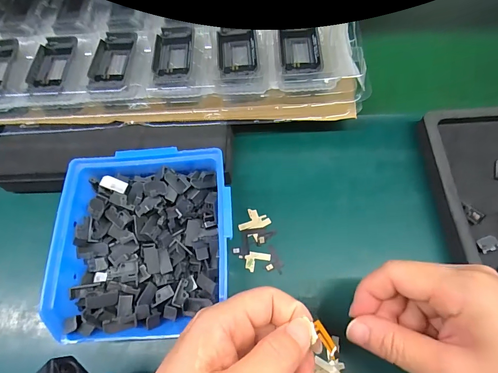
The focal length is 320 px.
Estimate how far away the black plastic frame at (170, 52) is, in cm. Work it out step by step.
Edges: (172, 27), (172, 75)
Actual size ≈ 4.6 cm
Size in pixels = 75 − 27 = 48 px
Distance from the camera = focal length × actual size ÷ size in pixels = 320 × 4.6 ÷ 48 = 30.7 cm
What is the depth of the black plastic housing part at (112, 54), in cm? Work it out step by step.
Edges: (119, 33), (103, 82)
Actual size ≈ 5.1 cm
Size in pixels = √((119 − 103)² + (82 − 33)²) = 52 px
Distance from the camera = focal length × actual size ÷ size in pixels = 320 × 5.1 ÷ 52 = 31.4 cm
